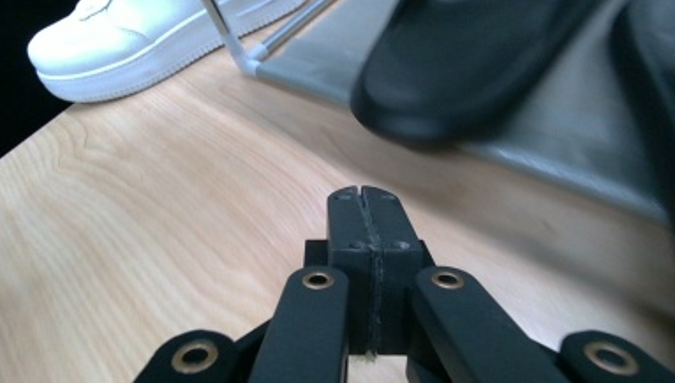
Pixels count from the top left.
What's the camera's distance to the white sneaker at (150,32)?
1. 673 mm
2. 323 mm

2

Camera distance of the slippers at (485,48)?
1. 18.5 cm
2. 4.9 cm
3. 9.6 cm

1

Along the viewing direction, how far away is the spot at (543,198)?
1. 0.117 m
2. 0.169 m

2

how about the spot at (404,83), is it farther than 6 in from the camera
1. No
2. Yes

2

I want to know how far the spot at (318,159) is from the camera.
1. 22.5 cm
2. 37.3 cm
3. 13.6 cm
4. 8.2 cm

1

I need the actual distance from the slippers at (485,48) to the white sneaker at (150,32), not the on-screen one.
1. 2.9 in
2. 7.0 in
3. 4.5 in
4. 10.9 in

4

